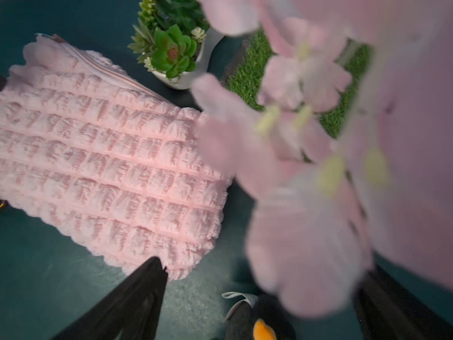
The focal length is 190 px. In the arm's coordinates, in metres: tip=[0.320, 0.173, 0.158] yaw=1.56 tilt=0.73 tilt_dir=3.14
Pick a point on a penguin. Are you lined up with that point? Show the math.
Penguin: at (252, 321)
Spot straight below the gripper: (256, 248)
Gap right in the image ≈ -0.002 m
Gap up in the image ≈ -0.058 m
Image right, in the arm's axes = (cos(yaw), sin(yaw)) = (cos(1.56), sin(1.56)) = (0.011, 1.000)
Image up, in the arm's axes = (-sin(yaw), cos(yaw)) = (-1.000, 0.011)
Move = gap right × image right + gap up × image up = -0.002 × (0.011, 1.000) + (-0.058) × (-1.000, 0.011) = (0.058, -0.003) m
Goal = tip + move = (0.320, 0.173) + (0.058, -0.003) = (0.378, 0.170) m
Length of the move = √(0.058² + (-0.003)²) = 0.058 m
Lined up (within 0.02 m)? 0.058 ≥ 0.02, so no
